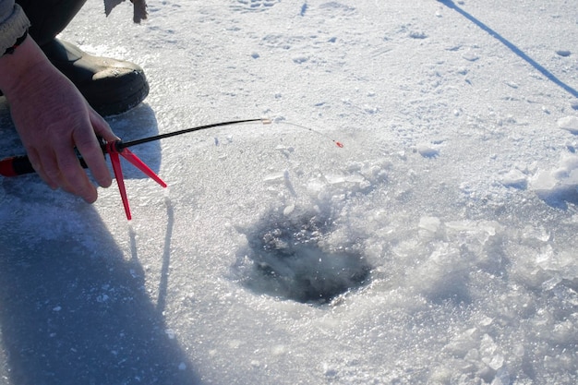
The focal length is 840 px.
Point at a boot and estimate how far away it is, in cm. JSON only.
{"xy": [100, 78], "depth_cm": 147.0}
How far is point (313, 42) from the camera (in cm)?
173.1
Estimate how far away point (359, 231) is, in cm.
123.7
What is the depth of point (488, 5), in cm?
193.7
